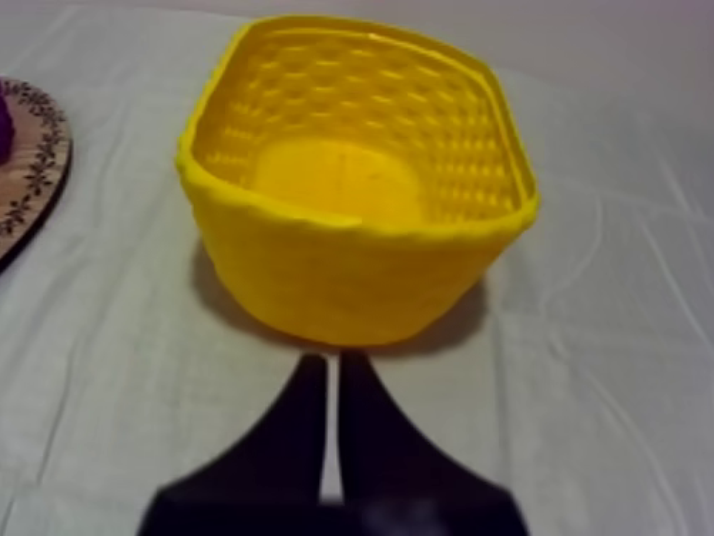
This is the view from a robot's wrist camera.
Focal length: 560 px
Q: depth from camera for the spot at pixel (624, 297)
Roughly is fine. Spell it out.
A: thirty-nine centimetres
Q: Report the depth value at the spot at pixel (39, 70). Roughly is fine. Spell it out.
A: forty-six centimetres
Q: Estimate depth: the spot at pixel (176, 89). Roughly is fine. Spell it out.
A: forty-six centimetres
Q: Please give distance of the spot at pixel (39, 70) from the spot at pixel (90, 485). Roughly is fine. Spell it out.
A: forty-two centimetres
